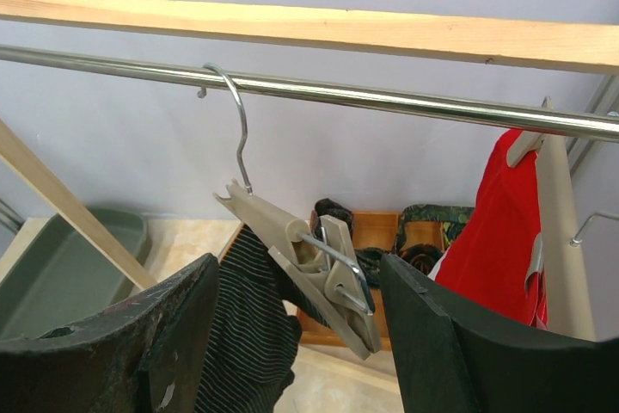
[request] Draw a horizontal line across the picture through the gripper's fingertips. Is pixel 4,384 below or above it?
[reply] below
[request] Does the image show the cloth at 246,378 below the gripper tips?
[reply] yes
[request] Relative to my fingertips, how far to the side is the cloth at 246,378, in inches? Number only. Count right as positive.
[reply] -2.4
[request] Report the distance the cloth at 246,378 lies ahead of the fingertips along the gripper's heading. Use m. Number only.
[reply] 0.028
